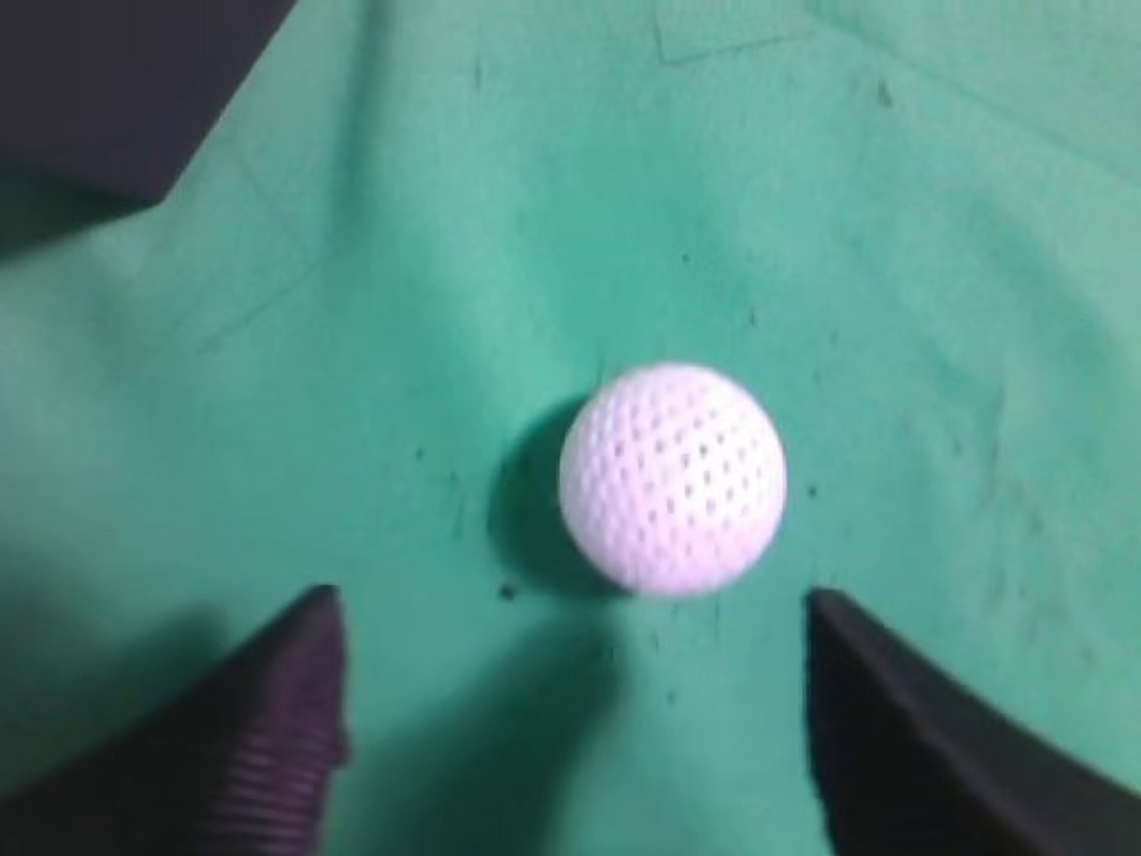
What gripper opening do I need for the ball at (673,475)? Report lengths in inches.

Approximately 1.6 inches

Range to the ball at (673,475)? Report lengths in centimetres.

Approximately 14.3 centimetres

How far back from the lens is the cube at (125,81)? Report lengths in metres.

Approximately 0.143 metres

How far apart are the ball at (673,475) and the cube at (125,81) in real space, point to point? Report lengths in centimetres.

Approximately 11.0 centimetres

